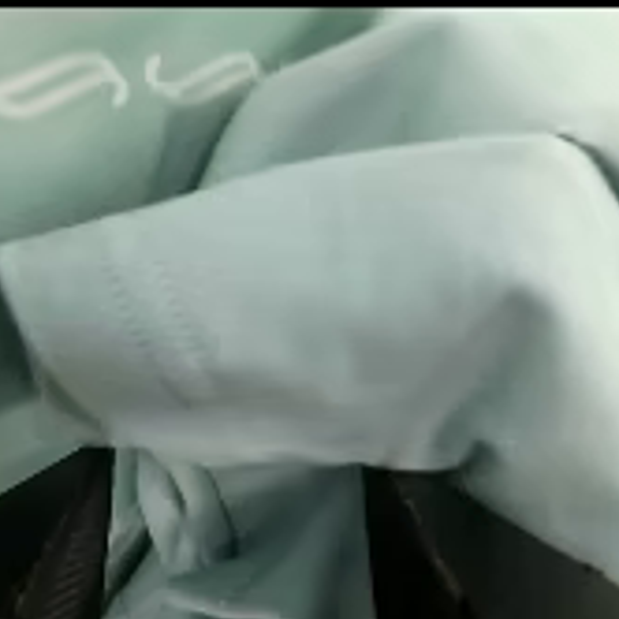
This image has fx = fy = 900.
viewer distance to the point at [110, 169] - 15.5 centimetres
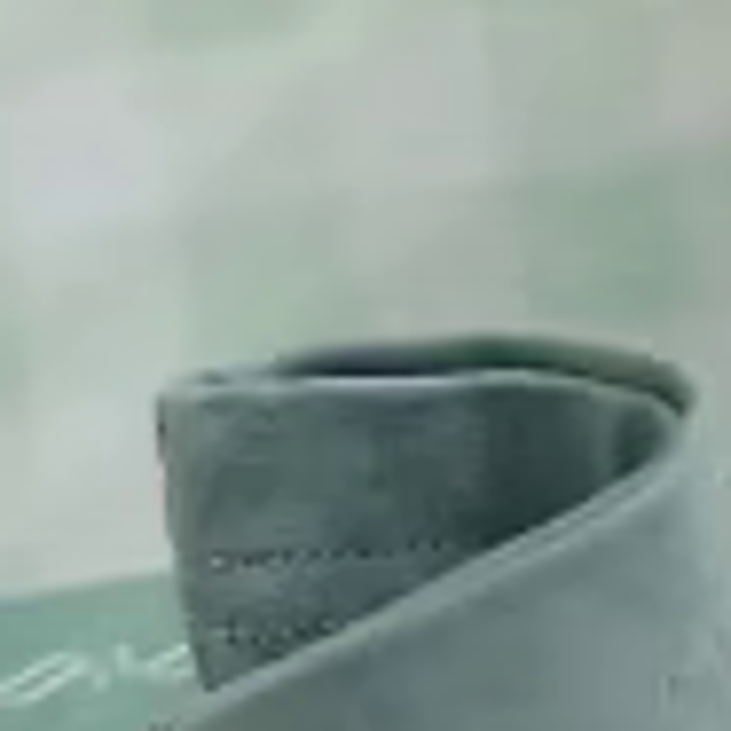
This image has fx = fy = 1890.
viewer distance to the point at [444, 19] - 45.3 centimetres
